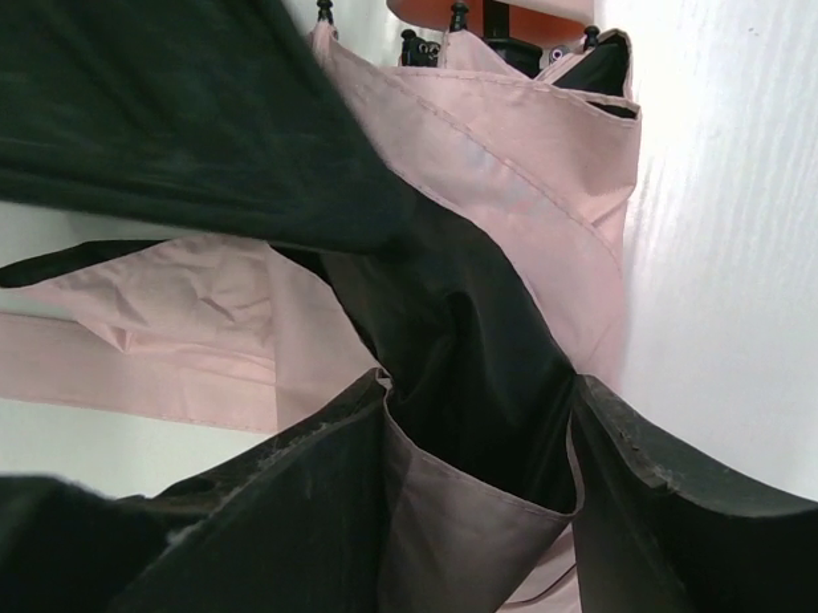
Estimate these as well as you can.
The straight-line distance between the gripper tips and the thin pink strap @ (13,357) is 167 millimeters.
